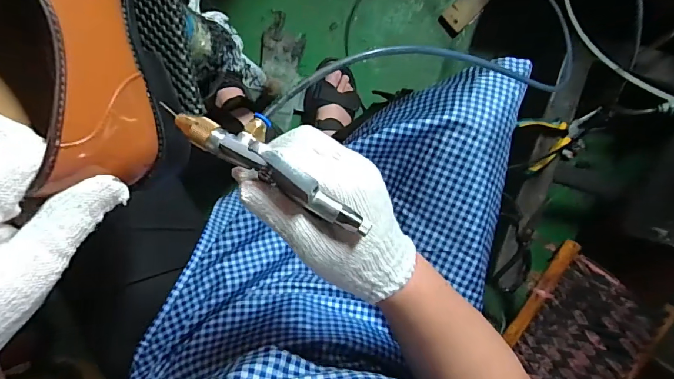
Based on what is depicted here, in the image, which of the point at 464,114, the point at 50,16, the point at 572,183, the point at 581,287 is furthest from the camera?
the point at 572,183

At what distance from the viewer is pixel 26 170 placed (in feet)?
0.62

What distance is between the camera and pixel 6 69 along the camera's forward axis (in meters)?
0.24

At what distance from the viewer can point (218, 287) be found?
1.563 feet

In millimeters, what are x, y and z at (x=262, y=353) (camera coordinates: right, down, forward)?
(-59, 131, 313)

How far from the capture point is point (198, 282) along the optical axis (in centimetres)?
47.6

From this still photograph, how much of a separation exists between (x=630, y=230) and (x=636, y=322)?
0.25m

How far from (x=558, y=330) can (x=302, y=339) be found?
547mm

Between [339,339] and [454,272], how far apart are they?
0.16 metres

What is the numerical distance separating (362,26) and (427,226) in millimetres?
622

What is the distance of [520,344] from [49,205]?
29.14 inches

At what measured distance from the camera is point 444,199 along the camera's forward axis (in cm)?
46.3

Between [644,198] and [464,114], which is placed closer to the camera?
[464,114]

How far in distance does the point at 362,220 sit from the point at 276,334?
0.24 metres

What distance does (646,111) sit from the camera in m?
0.80

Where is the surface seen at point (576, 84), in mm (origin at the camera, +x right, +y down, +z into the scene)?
(465, -203, 734)

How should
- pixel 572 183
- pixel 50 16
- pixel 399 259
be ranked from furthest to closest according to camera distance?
1. pixel 572 183
2. pixel 399 259
3. pixel 50 16

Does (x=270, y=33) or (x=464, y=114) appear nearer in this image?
(x=464, y=114)

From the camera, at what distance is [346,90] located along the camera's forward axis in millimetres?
874

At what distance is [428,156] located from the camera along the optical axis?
18.55 inches

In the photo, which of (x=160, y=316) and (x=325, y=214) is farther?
(x=160, y=316)

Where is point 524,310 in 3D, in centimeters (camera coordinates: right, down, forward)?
(33.8, 21.8, 68.2)

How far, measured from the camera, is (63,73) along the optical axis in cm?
19.8
